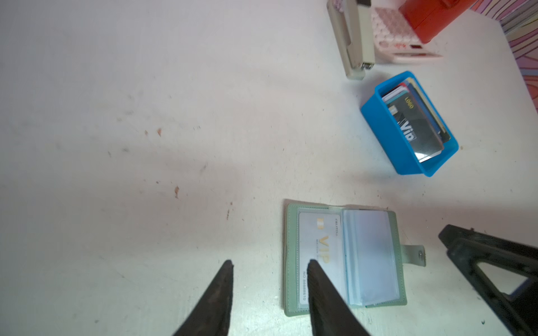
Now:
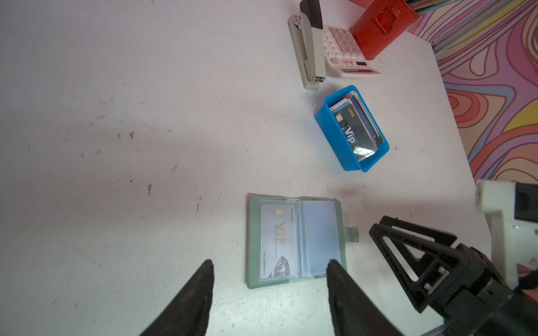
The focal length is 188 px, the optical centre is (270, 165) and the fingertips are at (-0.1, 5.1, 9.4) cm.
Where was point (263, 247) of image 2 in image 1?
[303, 265]
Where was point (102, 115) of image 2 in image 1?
[130, 110]
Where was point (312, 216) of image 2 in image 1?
[361, 229]
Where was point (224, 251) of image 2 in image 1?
[257, 268]
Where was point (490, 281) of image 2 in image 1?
out of view
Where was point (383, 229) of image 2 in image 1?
[479, 249]
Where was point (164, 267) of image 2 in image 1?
[190, 283]
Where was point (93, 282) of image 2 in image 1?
[115, 296]
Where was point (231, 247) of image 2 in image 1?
[265, 262]
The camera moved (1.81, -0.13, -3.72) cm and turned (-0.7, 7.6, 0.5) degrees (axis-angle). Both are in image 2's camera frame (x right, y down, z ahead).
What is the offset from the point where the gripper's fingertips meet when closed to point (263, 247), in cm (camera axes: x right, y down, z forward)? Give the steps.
Match in image 1: (303, 265)
Lens distortion: small
With the camera's turn undone = (303, 265) rotated by (0.7, -7.6, -0.5) degrees = (278, 260)
Parallax in x = 278 − 263 = 15 px
Pixels from centre = 278 − 270 = 8 px
Depth = (focal length × move right − pixels from centre × move ahead) / parallax = (188 × 1.81 − 8 × (-3.72)) / 15 = (340.28 − (-29.76)) / 15 = 370.04 / 15 = 24.7 cm
Right of the camera ≈ -1.0 cm
Down from the camera ≈ 10.1 cm
From the fingertips = (right, down, depth) − fingertips = (-1.0, 10.1, 24.7) − (-0.1, 5.1, 9.4) = (-0.9, 5.0, 15.3) cm
Between the fingers? no
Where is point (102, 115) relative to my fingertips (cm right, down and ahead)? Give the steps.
Match in image 1: (130, 110)
Lens distortion: small
With the camera's turn undone = (130, 110) rotated by (0.7, -7.6, -0.5) degrees = (85, 102)
Parallax in x = 85 − 102 = -17 px
Pixels from centre = 85 − 270 = -185 px
Depth = (focal length × move right − pixels from centre × move ahead) / parallax = (188 × 1.81 − (-185) × (-3.72)) / (-17) = (340.28 − 688.2) / (-17) = -347.92 / (-17) = 20.5 cm
Right of the camera ≈ -18.4 cm
Down from the camera ≈ -5.1 cm
From the fingertips = (right, down, depth) − fingertips = (-18.4, -5.1, 20.5) − (-0.1, 5.1, 9.4) = (-18.3, -10.2, 11.1) cm
Between the fingers? no
